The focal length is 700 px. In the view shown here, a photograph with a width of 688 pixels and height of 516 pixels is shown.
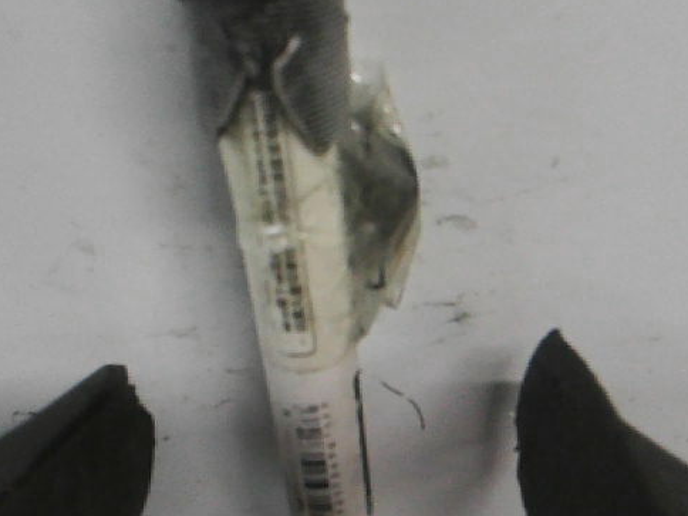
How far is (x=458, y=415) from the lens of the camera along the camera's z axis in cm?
14.4

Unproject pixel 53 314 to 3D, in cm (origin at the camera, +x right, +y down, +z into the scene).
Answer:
(-5.8, 1.1, 13.8)

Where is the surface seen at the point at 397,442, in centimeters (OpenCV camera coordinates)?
(1.1, 3.9, 14.7)

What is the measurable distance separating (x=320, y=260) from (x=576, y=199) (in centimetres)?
5.0

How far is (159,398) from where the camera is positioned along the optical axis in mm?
144

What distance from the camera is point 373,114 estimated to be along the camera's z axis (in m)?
0.120

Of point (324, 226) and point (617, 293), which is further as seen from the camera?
point (617, 293)

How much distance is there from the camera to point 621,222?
127mm

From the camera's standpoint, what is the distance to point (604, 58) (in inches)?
4.62

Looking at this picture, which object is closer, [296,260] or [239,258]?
[296,260]

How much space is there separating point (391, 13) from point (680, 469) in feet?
0.263

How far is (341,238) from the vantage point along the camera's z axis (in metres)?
0.110

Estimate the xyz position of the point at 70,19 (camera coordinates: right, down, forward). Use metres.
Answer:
(-0.046, -0.040, 0.118)

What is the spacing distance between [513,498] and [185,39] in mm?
114

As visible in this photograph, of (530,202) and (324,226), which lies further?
(530,202)

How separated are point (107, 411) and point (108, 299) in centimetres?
4.0

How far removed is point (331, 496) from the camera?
0.123 meters

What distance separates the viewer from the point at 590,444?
0.320ft

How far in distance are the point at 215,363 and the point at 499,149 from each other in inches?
2.73

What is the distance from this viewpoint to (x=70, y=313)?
0.452 feet
